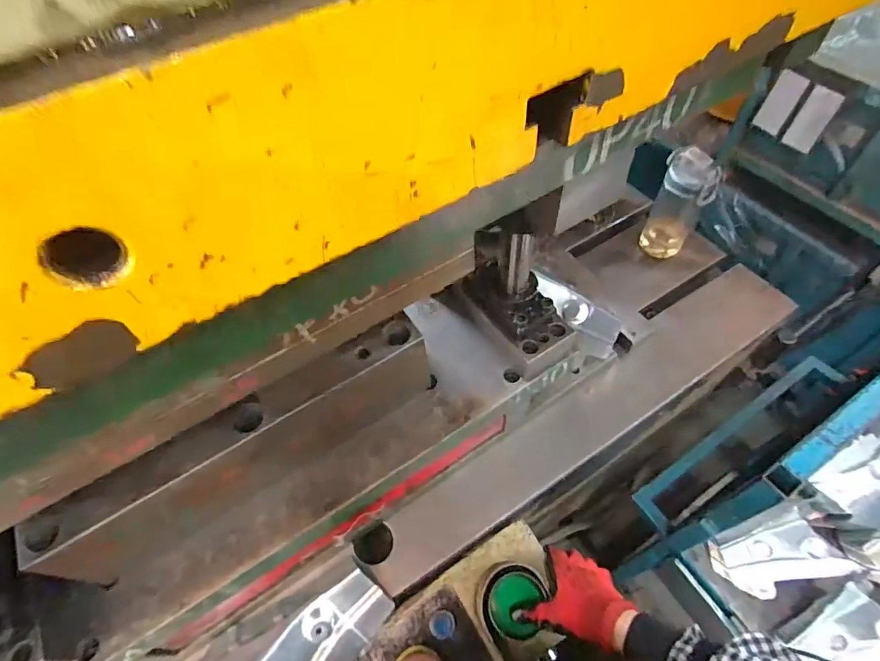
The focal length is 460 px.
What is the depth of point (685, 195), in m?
0.72
